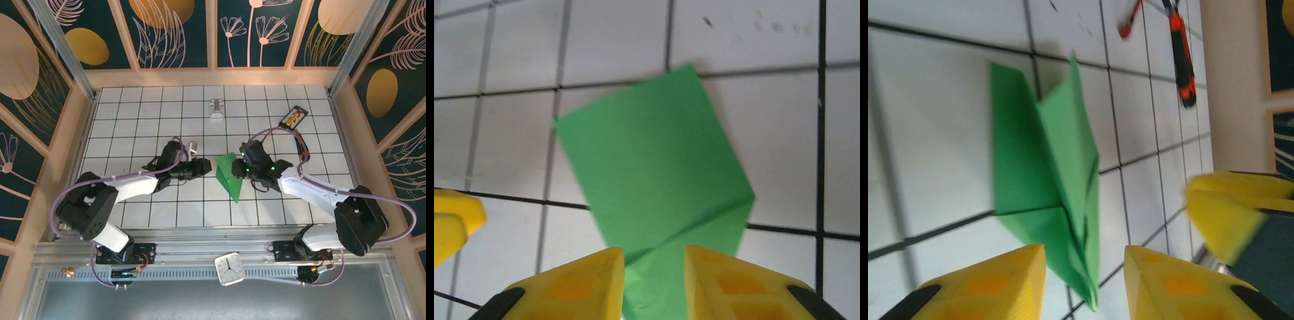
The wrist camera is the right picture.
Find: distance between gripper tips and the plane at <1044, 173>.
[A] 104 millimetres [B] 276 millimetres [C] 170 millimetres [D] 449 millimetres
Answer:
[A] 104 millimetres
